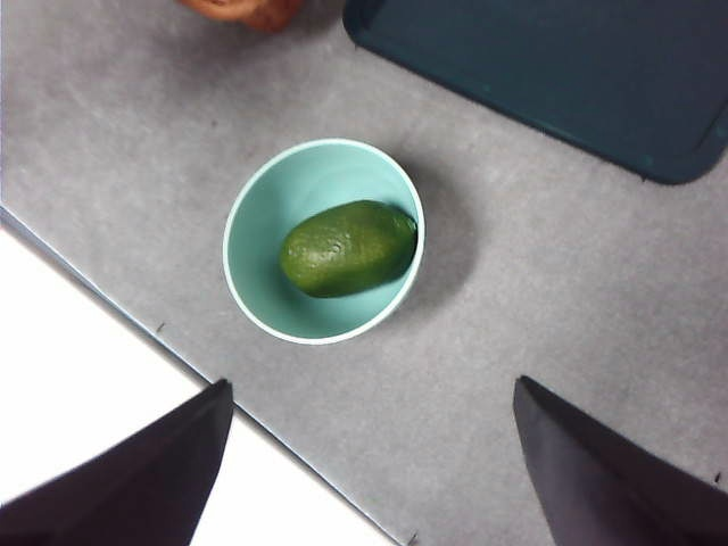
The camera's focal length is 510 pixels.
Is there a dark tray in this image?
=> yep
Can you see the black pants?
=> nope
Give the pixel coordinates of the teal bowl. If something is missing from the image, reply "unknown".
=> (246,286)
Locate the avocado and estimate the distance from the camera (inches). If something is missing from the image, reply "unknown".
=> (346,248), 11.2 inches
